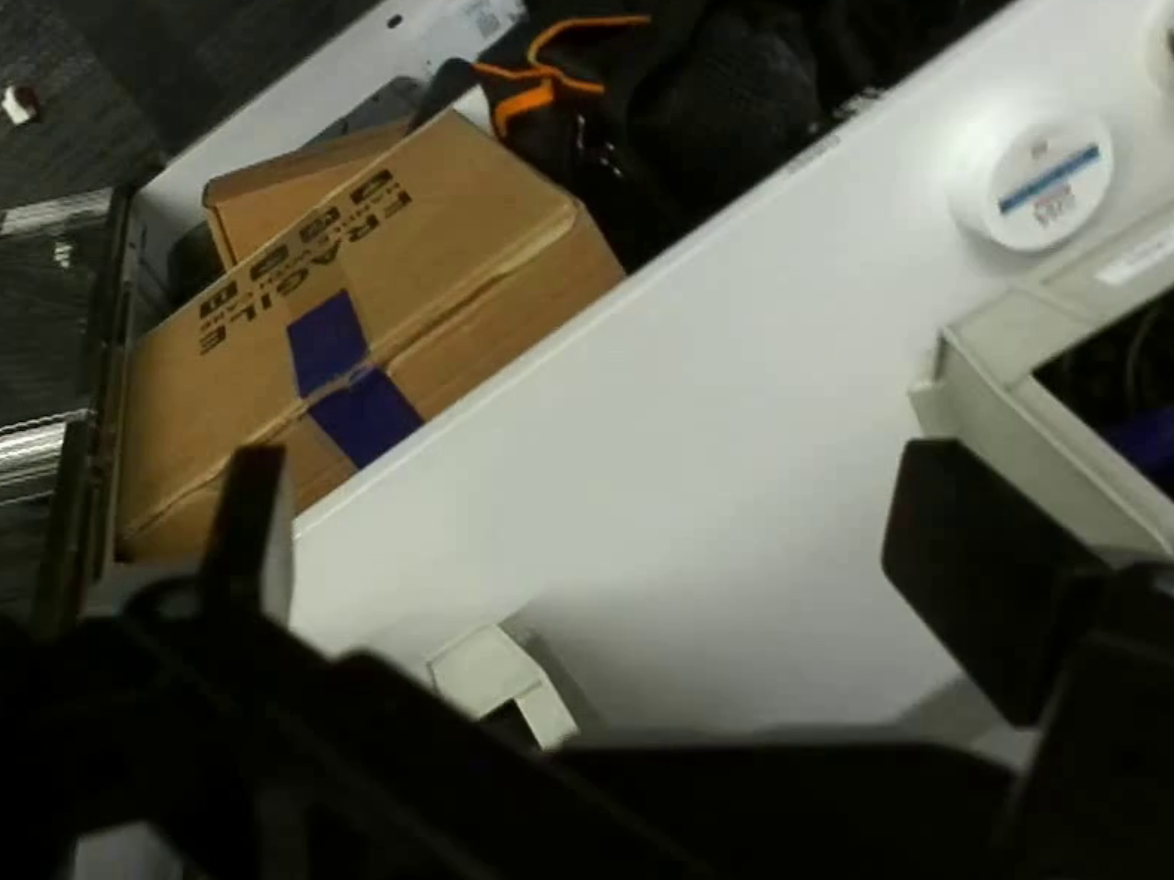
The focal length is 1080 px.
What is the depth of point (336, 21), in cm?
152.0
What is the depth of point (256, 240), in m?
1.006
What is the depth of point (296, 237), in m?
0.865
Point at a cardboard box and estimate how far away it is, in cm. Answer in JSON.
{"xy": [443, 260], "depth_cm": 65.5}
